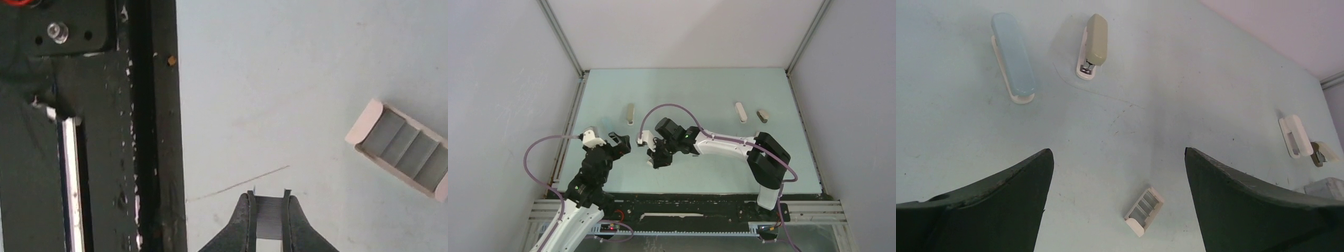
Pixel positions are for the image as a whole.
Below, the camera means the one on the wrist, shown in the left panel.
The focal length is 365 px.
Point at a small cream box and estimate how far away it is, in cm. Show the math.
Location: (410, 149)
Opposite edges: (392, 174), (424, 126)
Span in the image = sqrt((424 - 392)^2 + (174 - 126)^2) = 58 px
Actual span: about 3.3 cm
Distance from the camera = focal length * actual span / span in the image = 365 * 3.3 / 58 = 20.8 cm
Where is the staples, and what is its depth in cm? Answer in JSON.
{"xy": [271, 220], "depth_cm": 11.2}
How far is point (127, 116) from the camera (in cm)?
25.3
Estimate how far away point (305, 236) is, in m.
0.098
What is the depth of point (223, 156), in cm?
24.2
